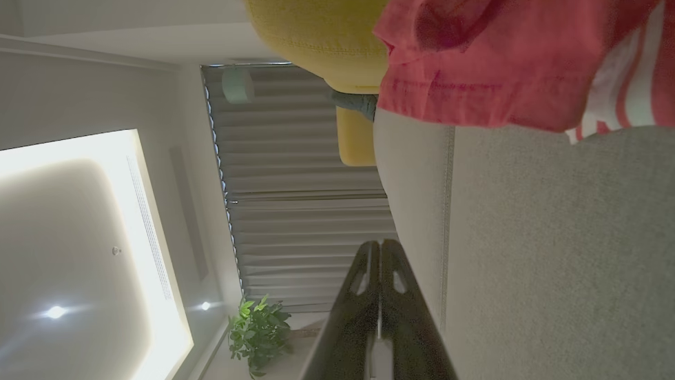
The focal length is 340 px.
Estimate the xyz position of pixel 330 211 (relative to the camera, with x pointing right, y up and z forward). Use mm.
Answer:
(-73, -259, 4081)

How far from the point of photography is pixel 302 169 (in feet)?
13.147

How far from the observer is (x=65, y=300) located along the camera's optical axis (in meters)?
2.299

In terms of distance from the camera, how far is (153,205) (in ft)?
10.640

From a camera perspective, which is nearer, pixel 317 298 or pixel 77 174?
pixel 77 174

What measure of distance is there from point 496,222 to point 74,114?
3.017 metres

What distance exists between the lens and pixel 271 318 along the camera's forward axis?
3.631 metres

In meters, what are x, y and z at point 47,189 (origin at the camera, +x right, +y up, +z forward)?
(-1.784, -0.001, 2.259)

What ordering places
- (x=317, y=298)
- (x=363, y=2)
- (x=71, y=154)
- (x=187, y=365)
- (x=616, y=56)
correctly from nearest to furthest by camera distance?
1. (x=616, y=56)
2. (x=363, y=2)
3. (x=71, y=154)
4. (x=187, y=365)
5. (x=317, y=298)

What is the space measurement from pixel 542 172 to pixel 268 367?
3906mm

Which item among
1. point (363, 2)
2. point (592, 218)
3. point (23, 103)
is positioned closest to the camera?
point (592, 218)

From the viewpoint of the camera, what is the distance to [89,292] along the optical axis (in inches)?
98.45

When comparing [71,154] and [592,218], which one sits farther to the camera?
[71,154]

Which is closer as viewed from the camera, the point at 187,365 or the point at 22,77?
the point at 22,77

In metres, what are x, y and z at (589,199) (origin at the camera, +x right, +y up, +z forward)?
(0.123, -0.004, 0.152)

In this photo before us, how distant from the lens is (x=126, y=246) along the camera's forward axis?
290.3 cm

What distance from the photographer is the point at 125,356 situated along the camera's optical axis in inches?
108.22

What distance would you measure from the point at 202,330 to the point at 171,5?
3413mm

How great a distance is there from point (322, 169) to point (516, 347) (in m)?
3.795

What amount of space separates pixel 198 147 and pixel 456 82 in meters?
4.170

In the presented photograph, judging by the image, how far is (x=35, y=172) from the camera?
2.183 m

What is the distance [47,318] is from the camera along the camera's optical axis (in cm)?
215.2

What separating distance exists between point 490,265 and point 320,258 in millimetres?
4087
